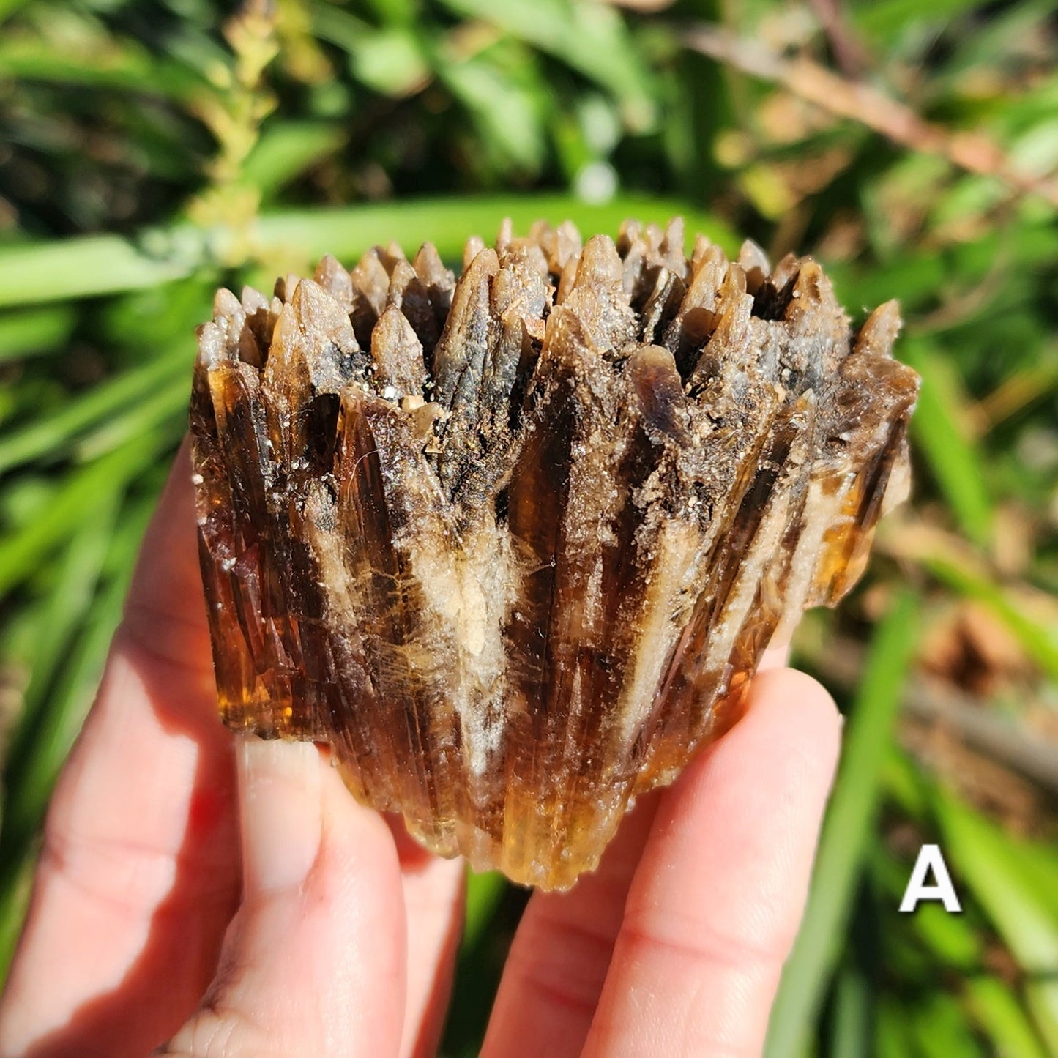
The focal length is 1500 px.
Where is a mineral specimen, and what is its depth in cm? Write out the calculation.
Location: (530, 516)
Endpoints: (213, 643), (906, 368)
Apparent span = sqrt((906 - 213)^2 + (643 - 368)^2) = 746 px
Actual span ≈ 7.0 cm
Depth = focal length * actual span / apparent span = 1500 * 7.0 / 746 = 14.1 cm
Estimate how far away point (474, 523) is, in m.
0.139
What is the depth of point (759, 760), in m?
0.155
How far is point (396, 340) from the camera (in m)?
0.136
